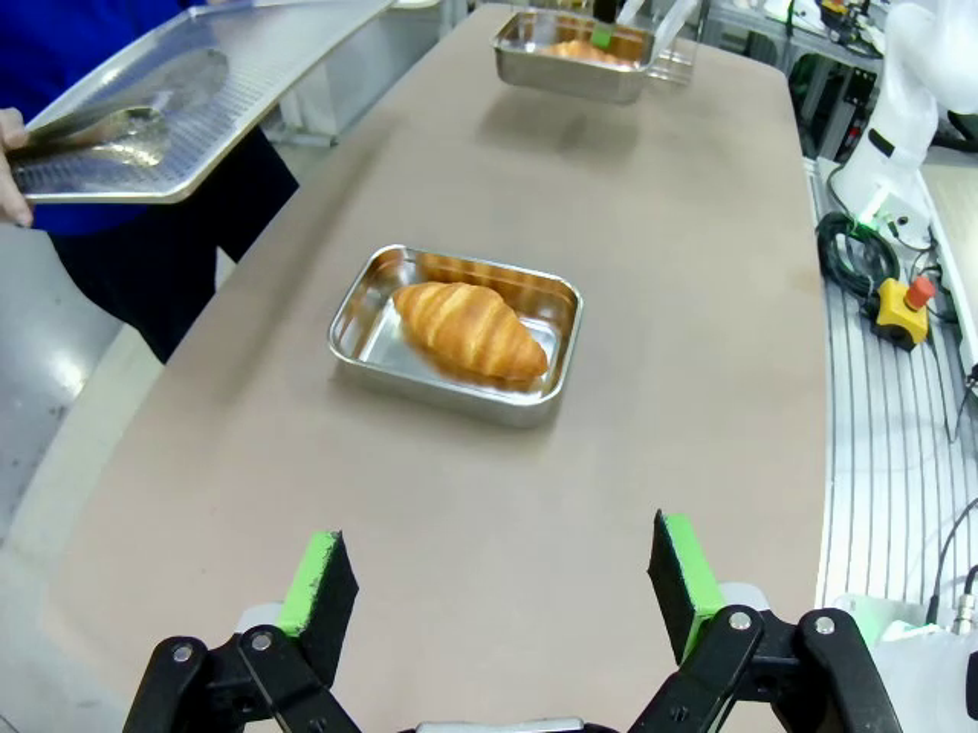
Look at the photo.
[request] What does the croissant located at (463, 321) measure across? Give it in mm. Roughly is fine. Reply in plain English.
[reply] Something like 68 mm.
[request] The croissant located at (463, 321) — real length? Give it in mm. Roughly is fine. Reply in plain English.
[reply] Roughly 136 mm.
